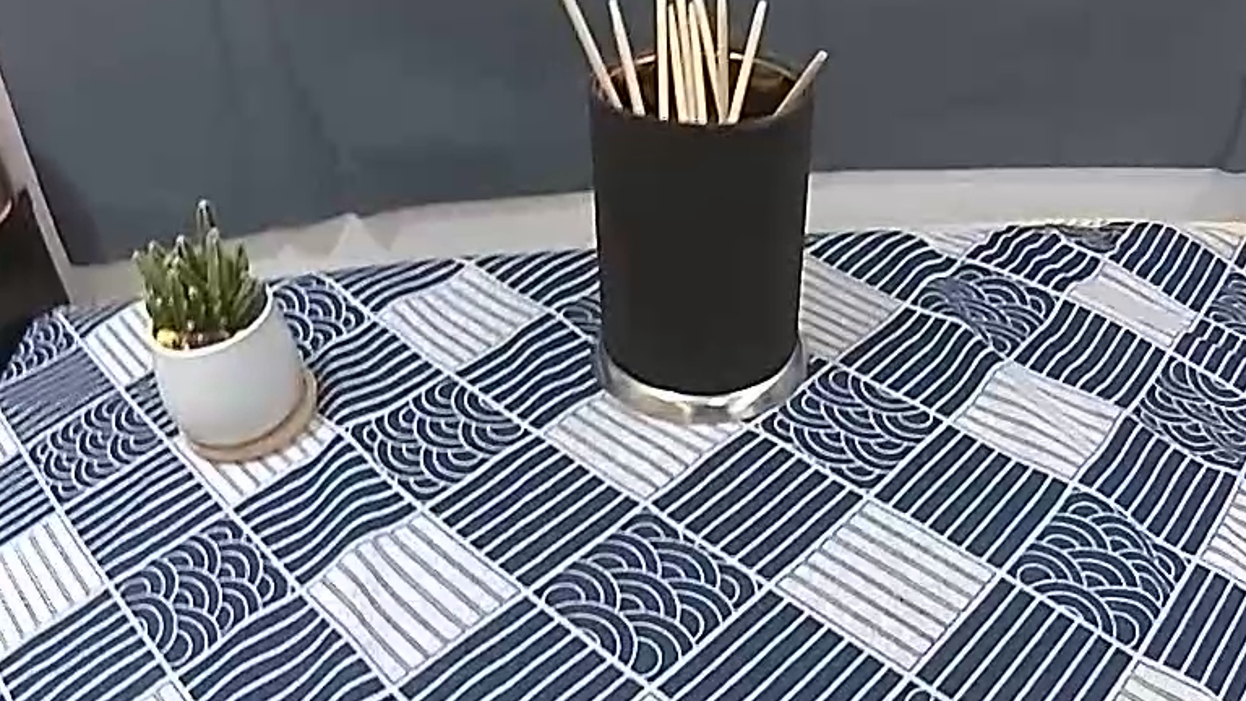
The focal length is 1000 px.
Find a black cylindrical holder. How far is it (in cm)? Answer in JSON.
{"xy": [701, 211], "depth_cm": 44.3}
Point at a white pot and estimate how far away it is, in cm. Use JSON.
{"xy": [232, 388], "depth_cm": 47.4}
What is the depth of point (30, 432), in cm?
53.2
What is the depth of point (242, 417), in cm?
48.8
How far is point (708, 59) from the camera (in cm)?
48.4
